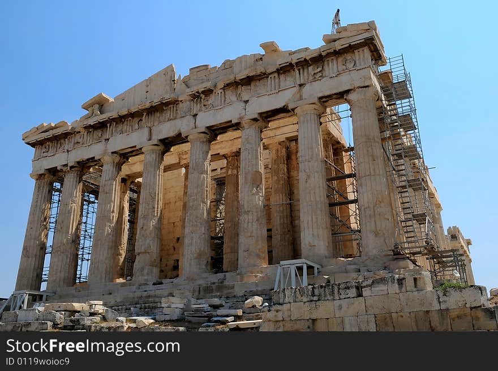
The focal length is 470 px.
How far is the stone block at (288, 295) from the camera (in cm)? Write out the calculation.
Opposite edges: (289, 287), (289, 303)
Actual span ≈ 30.5 cm
Span in pixels = 303 − 287 = 16 px
Depth = focal length × actual span / span in pixels = 470 × 30.5 / 16 = 895.9 cm
